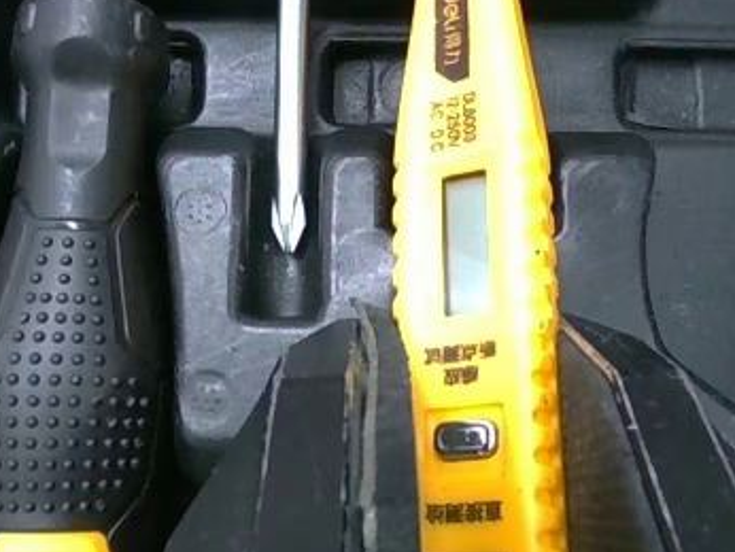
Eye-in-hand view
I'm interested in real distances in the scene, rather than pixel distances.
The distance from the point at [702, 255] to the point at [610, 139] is 2 centimeters.
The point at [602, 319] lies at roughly 11 centimeters from the camera.
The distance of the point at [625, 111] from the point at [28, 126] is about 8 centimeters.
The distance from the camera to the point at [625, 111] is 12 centimeters.
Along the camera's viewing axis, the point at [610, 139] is 11 centimeters out.
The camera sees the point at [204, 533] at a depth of 6 centimeters.
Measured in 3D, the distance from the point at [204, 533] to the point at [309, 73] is 7 centimeters.
